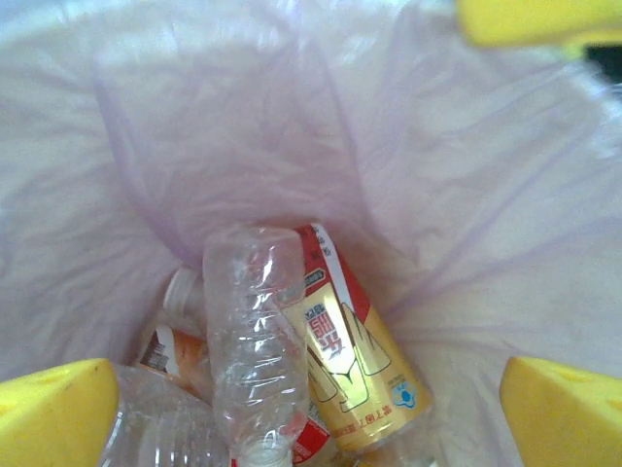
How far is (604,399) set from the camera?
0.068 meters

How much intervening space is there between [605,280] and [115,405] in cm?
18.1

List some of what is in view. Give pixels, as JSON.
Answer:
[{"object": "clear bottle", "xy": [258, 341]}]

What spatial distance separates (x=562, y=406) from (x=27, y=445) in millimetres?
97

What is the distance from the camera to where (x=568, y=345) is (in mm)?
172

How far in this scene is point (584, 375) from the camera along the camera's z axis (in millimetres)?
78

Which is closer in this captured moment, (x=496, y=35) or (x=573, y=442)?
(x=573, y=442)

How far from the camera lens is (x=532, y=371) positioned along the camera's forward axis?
8.1cm

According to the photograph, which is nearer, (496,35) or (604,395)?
(604,395)

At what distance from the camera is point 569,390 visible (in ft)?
0.234

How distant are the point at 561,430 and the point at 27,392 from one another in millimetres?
102

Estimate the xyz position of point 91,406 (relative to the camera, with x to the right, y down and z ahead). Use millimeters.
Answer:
(-47, 38, 83)

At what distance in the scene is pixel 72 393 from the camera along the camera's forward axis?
0.077 metres

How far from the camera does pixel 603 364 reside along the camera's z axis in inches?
6.26

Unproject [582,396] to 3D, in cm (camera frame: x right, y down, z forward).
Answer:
(5.0, 2.9, 6.9)

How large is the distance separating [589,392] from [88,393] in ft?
0.331

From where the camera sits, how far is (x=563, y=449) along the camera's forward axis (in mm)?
72
